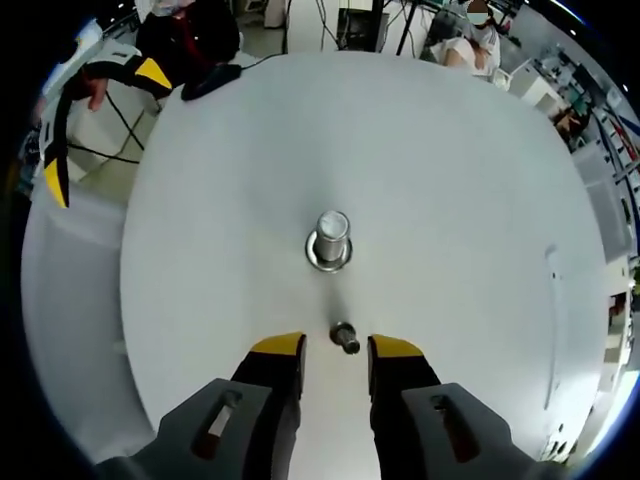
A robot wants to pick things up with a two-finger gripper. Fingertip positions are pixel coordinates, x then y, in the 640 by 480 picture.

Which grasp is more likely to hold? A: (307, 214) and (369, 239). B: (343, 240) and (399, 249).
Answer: A

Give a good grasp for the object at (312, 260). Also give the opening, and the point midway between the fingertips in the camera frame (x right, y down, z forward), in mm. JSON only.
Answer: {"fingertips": [[301, 239], [360, 247]], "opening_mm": 41, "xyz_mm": [2, -1, 144]}

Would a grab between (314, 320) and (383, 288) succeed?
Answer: No

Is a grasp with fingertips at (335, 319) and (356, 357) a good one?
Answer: Yes

